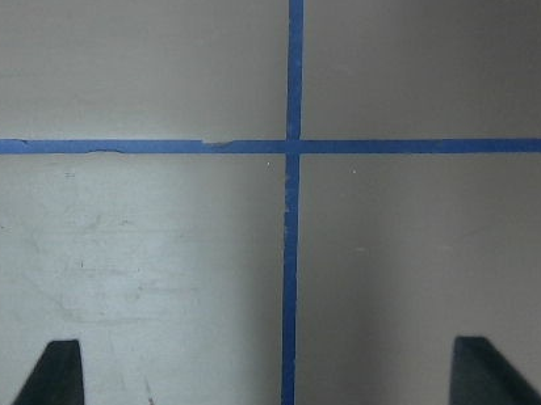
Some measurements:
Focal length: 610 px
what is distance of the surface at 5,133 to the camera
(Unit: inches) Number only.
16.3

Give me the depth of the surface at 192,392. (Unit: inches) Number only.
17.8

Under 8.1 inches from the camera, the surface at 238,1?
no

